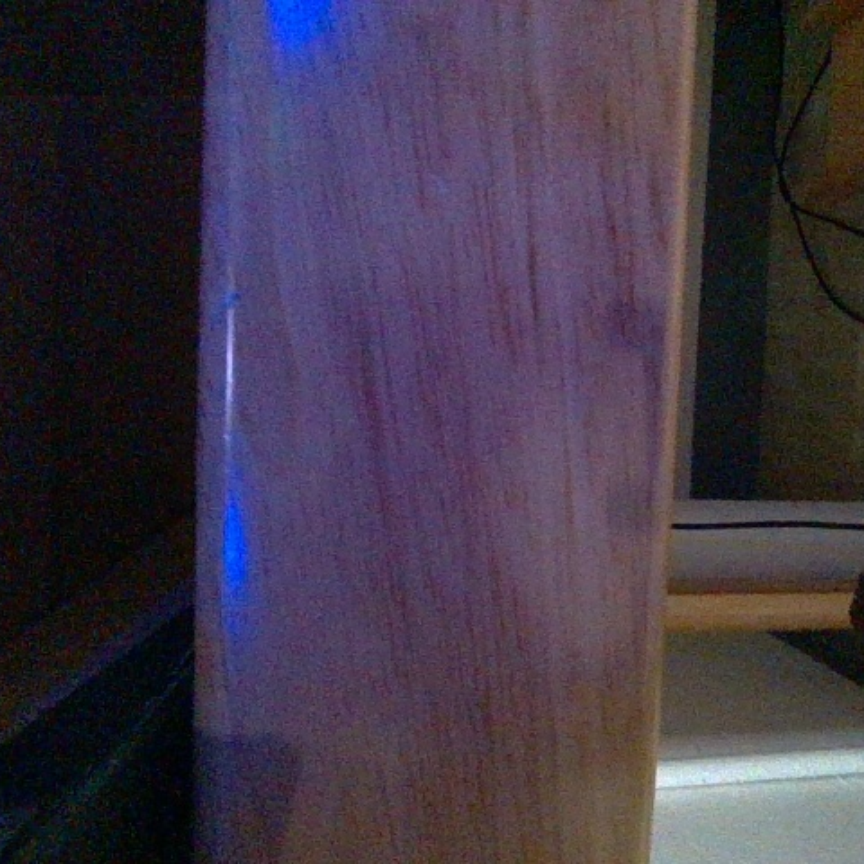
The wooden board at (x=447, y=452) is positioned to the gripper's left.
